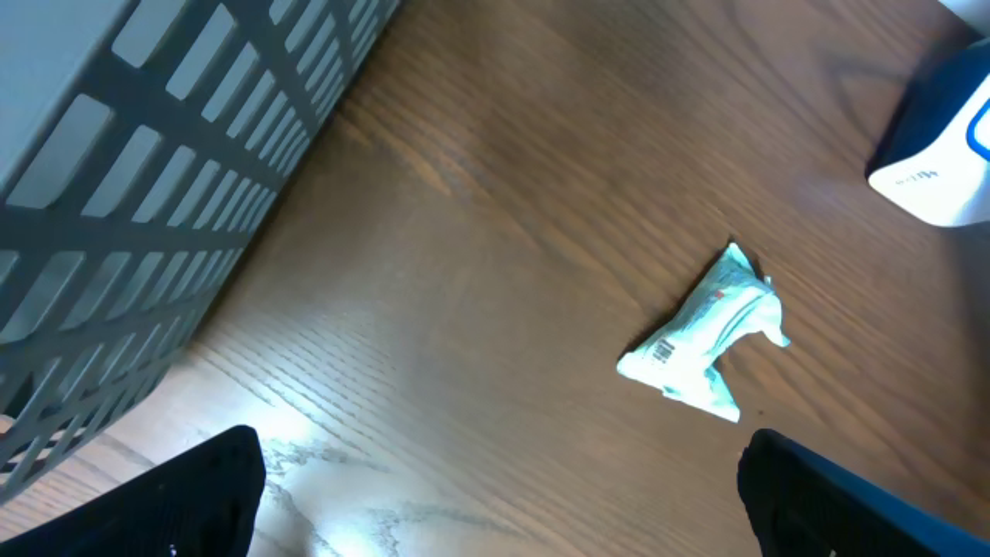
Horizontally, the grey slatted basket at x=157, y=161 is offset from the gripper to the left.
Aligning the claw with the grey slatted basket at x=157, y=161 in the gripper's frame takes 97 mm left and 40 mm up.
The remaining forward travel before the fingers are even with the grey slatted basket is 72 mm.
